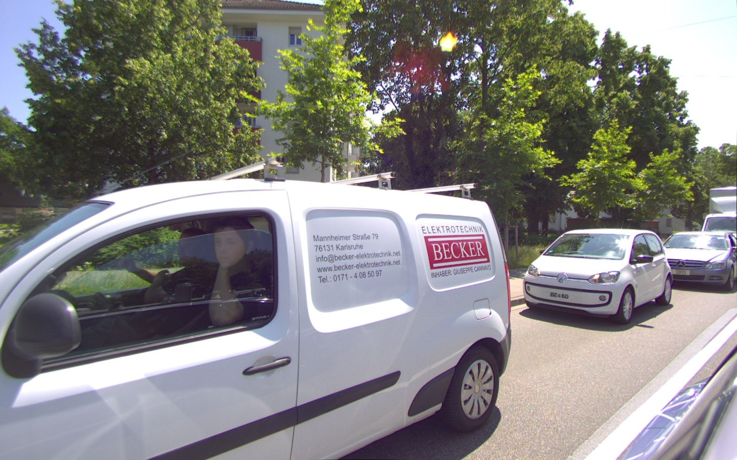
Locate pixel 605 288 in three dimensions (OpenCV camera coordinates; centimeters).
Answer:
(374, 93, 588)

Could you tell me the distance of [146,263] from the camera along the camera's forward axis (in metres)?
2.71

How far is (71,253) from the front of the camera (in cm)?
140

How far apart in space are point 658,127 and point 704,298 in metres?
28.7

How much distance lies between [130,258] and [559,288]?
20.1 ft

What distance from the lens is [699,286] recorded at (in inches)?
389

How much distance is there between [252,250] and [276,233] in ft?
0.57

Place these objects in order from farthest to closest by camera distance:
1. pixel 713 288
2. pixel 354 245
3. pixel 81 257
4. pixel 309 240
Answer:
pixel 713 288 → pixel 354 245 → pixel 309 240 → pixel 81 257

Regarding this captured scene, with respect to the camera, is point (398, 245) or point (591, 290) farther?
point (591, 290)

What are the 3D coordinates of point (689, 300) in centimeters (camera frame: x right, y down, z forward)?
(663, 147, 775)

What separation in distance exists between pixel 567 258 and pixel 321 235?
597cm

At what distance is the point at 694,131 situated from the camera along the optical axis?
3109 cm

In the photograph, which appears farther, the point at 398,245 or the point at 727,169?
the point at 727,169

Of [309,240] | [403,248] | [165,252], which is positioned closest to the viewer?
[165,252]

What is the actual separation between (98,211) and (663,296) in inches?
369

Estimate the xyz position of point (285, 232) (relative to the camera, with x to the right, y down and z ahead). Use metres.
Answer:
(-0.40, 0.03, 1.95)

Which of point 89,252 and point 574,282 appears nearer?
point 89,252

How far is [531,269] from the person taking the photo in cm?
689

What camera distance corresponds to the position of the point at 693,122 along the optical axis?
34.1 m

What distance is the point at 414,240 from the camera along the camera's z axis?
2565 millimetres

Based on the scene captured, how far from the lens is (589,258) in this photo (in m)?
6.42

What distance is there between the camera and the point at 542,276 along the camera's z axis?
21.6 ft

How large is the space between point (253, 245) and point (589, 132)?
1077 inches
